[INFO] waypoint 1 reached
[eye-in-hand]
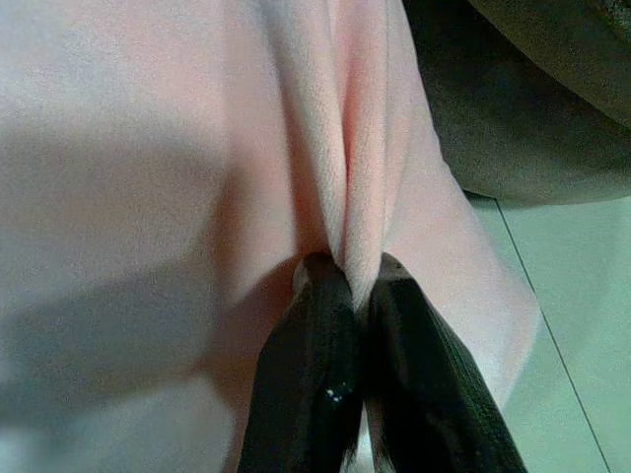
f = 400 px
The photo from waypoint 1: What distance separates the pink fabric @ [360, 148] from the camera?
Around 8.0 centimetres.
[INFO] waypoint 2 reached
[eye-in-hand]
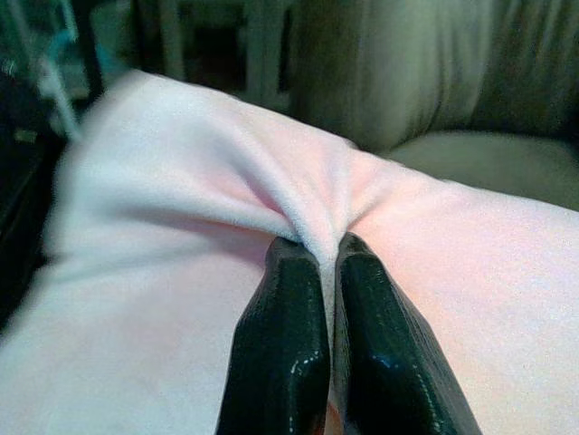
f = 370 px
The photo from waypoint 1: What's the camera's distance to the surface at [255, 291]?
Around 9.7 centimetres.
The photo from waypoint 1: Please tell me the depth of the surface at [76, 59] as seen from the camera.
Around 7.9 centimetres.
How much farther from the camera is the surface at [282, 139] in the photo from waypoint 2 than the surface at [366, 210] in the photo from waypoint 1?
3.8 centimetres.
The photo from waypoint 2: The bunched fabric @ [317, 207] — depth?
Around 9.0 centimetres.
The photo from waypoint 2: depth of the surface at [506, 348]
Around 9.5 centimetres.
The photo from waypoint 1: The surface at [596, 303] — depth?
Around 49.4 centimetres.
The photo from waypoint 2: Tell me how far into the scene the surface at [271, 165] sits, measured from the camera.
Around 10.6 centimetres.
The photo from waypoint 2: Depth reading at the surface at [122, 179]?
Around 12.1 centimetres.
